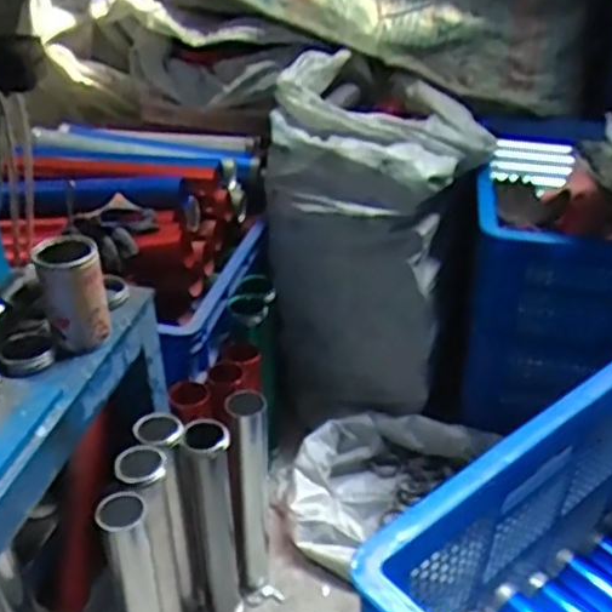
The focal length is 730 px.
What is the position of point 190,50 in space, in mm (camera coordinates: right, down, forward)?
(-229, -509, 1474)

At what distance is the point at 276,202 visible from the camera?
4.026ft

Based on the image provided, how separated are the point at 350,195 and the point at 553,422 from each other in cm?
54.8

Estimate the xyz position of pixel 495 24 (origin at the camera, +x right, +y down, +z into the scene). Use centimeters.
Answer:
(37.9, -56.3, 147.1)

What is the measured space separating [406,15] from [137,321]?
3.130 feet

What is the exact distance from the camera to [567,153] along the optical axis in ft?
3.434

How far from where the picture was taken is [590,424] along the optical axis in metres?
0.781

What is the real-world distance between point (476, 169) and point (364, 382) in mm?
419

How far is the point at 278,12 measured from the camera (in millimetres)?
1385

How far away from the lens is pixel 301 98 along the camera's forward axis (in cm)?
128.4

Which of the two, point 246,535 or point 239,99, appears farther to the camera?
point 239,99

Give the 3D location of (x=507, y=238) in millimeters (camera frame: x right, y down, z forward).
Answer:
(294, -99, 1064)

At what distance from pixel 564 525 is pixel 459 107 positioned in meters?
0.732

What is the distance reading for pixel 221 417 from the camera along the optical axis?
947mm

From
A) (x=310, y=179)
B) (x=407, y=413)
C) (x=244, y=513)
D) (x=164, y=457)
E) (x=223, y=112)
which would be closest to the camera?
(x=164, y=457)

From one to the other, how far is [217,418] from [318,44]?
80.5 cm

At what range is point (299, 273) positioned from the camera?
1256mm

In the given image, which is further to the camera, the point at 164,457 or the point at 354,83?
the point at 354,83

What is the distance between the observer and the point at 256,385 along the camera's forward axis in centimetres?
101.0

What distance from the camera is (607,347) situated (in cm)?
110.2

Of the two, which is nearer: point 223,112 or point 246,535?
point 246,535

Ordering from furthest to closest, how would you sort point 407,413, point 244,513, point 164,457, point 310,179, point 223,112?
1. point 223,112
2. point 407,413
3. point 310,179
4. point 244,513
5. point 164,457

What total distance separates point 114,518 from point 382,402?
623 millimetres
